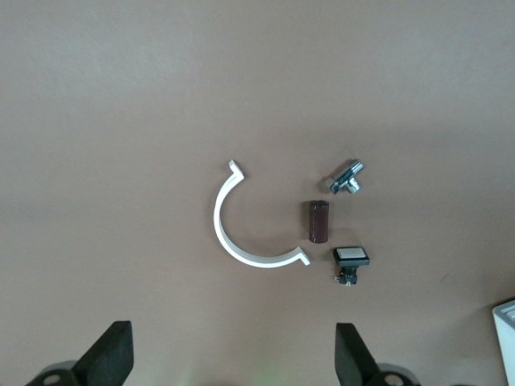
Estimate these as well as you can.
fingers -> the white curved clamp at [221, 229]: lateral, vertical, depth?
left 4.1 cm, then up 0.3 cm, then forward 36.0 cm
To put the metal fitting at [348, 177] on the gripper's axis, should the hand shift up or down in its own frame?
up
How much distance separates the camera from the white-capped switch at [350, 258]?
53.2 cm
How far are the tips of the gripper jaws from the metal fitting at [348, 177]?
38.4 cm
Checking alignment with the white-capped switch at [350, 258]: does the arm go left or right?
right
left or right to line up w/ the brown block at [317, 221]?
right
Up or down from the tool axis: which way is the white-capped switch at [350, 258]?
down
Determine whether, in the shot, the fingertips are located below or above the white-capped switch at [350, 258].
below
